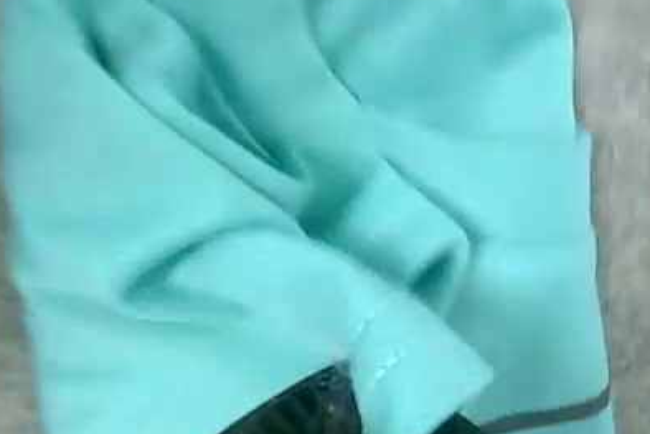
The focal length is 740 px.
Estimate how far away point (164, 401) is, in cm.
13.5
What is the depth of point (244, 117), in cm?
13.7
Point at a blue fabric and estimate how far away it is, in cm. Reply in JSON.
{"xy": [266, 185], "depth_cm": 13.5}
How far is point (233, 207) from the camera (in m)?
0.130
